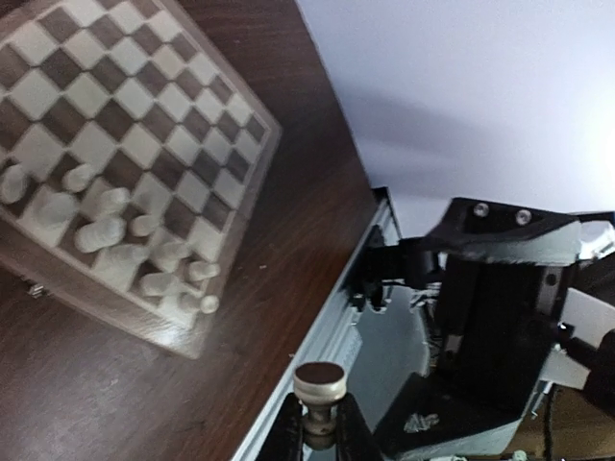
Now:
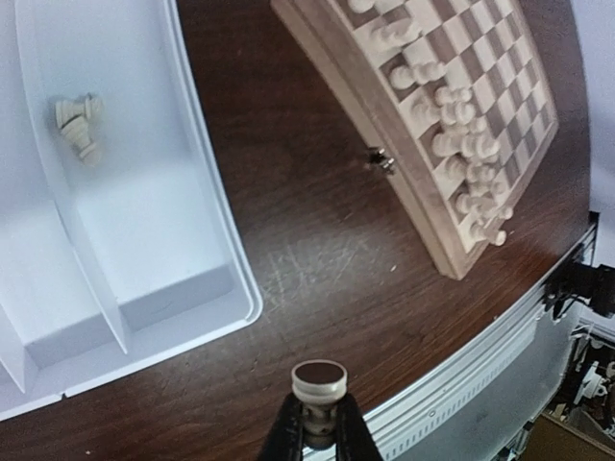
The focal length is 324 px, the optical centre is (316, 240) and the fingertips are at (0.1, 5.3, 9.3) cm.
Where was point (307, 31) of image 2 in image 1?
out of view
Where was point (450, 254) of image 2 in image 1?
[165, 343]
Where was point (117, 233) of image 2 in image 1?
out of view
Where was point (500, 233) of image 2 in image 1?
[208, 300]
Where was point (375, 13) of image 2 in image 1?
out of view
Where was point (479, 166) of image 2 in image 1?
[156, 236]
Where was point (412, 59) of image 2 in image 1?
[22, 155]
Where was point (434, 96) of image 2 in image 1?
[61, 185]
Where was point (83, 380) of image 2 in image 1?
out of view
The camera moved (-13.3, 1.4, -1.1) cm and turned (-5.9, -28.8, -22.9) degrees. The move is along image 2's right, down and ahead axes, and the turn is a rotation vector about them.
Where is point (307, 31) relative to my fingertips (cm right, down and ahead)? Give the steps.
Same point in image 1: out of view, so can't triangulate
Estimated depth ≈ 17.7 cm
Right of the camera ≈ -0.5 cm
Down from the camera ≈ -13.3 cm
From the fingertips = (right, down, depth) - fingertips = (-0.5, -13.3, 17.7) - (0.1, 5.3, 9.3) = (-0.6, -18.6, 8.4) cm
Between the fingers? no
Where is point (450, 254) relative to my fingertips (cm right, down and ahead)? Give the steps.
Same point in image 1: (165, 343)
Lens distortion: too large to triangulate
Estimated depth ≈ 27.3 cm
Right of the camera ≈ 12.0 cm
Down from the camera ≈ 1.3 cm
From the fingertips = (right, down, depth) - fingertips = (12.0, 1.3, 27.3) - (0.1, 5.3, 9.3) = (11.9, -4.0, 18.0) cm
Between the fingers? no
